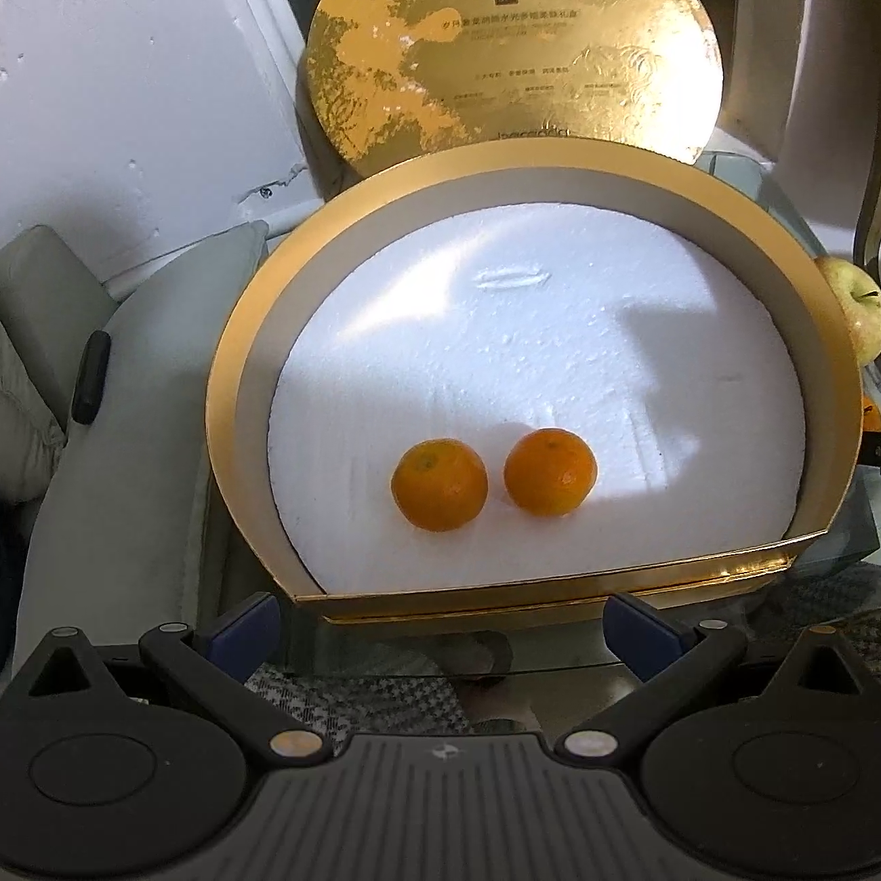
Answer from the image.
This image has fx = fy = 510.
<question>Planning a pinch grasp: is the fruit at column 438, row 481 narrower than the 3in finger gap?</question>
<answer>yes</answer>
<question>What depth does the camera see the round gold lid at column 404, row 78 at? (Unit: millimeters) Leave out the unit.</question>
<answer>332</answer>
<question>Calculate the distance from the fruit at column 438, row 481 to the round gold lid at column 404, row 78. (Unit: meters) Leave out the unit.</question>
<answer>0.356</answer>
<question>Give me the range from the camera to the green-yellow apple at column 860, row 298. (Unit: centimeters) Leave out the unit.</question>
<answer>23.4</answer>
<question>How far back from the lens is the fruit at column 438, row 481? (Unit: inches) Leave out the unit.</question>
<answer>9.6</answer>
